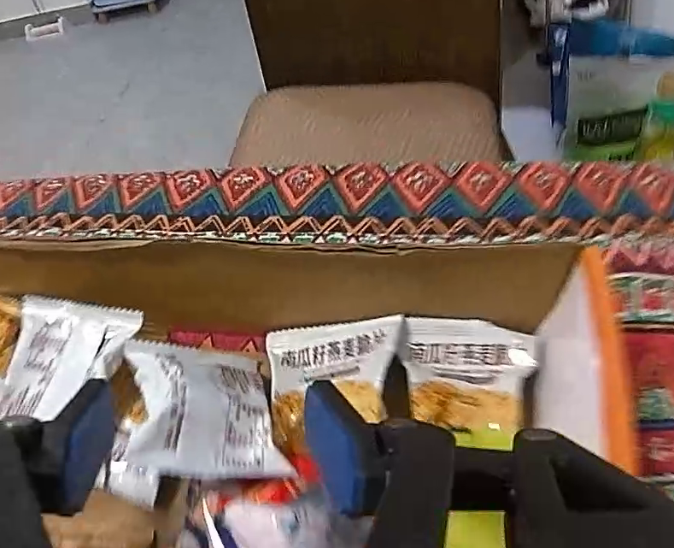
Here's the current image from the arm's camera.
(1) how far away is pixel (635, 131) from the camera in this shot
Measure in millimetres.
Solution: 1275 mm
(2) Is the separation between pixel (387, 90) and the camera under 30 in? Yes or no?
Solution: no
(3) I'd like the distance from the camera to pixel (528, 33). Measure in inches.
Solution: 71 in
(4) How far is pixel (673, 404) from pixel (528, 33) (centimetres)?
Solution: 180 cm
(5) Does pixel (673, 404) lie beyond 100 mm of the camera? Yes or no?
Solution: yes
